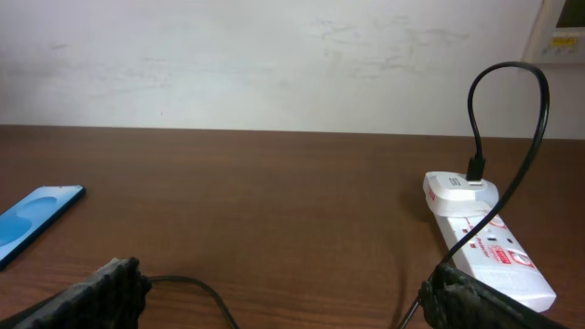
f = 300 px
- checking depth order, the point at (414,198) or the point at (381,25) nearer the camera?
- The point at (414,198)
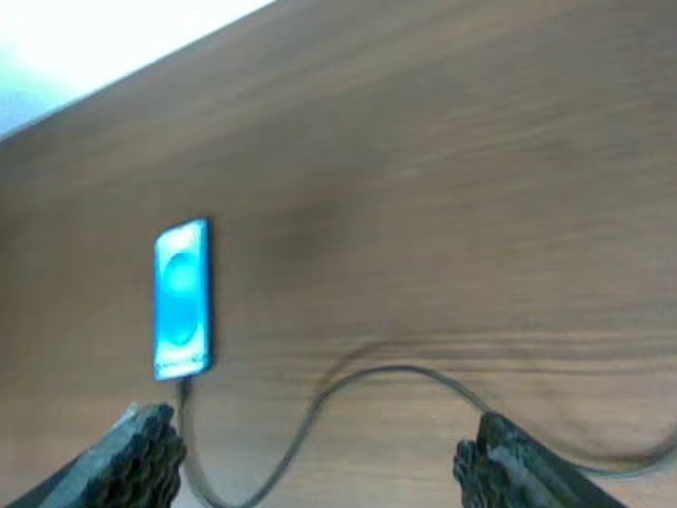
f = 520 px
- checking depth order, the point at (465,165) or the point at (152,222) nearer the camera?
- The point at (465,165)
